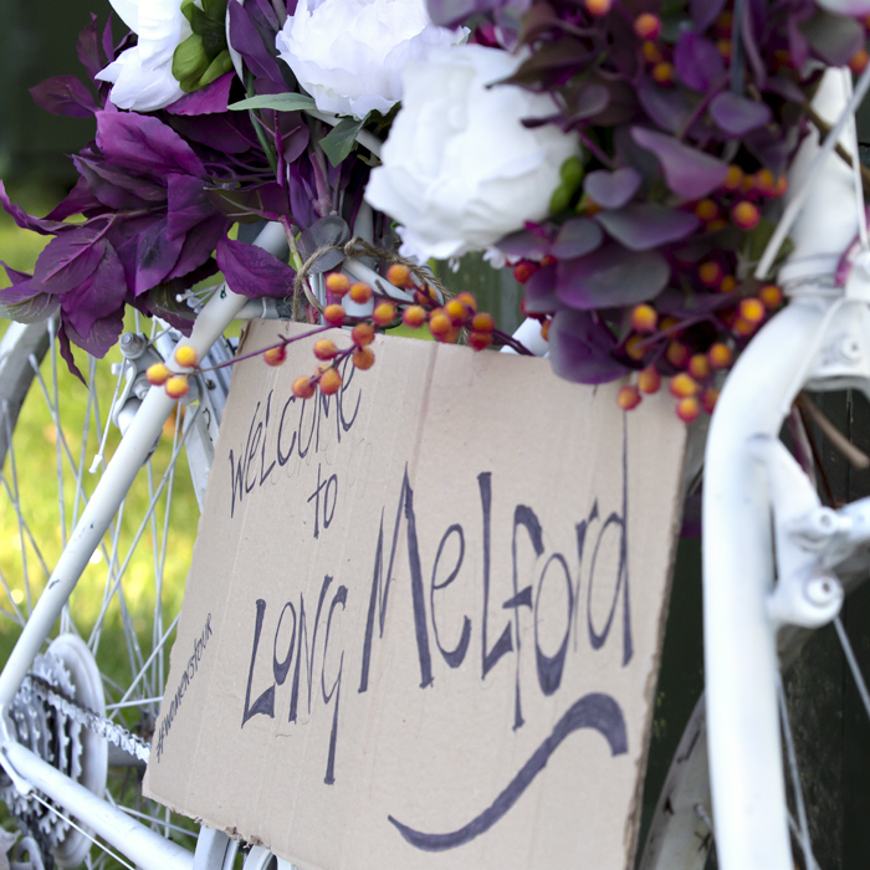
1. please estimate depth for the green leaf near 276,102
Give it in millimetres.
It's 709mm away.
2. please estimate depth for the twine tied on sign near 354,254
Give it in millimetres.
It's 736mm away.
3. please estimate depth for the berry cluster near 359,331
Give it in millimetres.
It's 592mm away.
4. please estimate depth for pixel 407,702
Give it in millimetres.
It's 615mm away.
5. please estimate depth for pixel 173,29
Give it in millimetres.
It's 744mm away.
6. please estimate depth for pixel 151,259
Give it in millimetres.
It's 775mm away.
